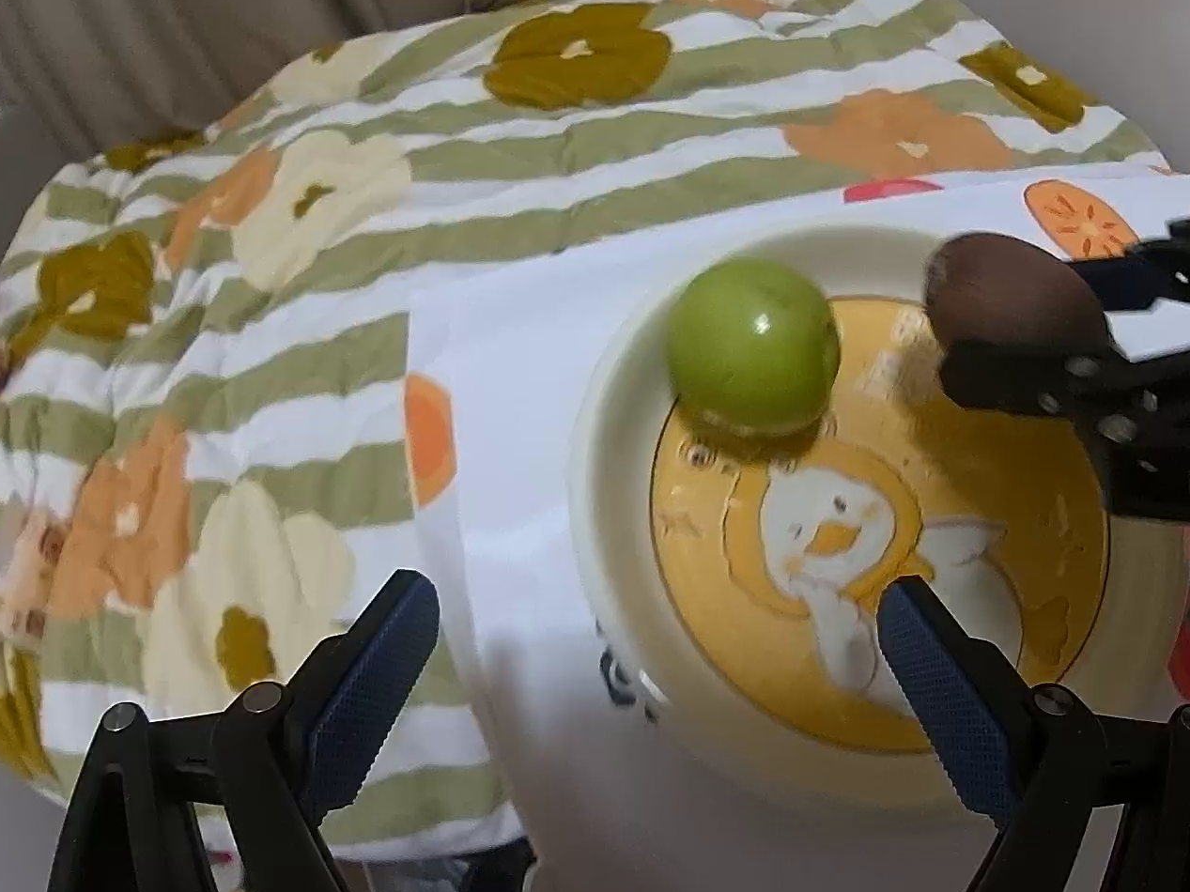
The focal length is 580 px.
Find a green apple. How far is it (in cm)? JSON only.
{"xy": [755, 342], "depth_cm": 14.7}
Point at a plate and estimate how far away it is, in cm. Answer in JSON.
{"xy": [734, 571], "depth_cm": 15.8}
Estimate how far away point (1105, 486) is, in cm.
8.4
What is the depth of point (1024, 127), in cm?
56.8
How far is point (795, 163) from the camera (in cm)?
52.6
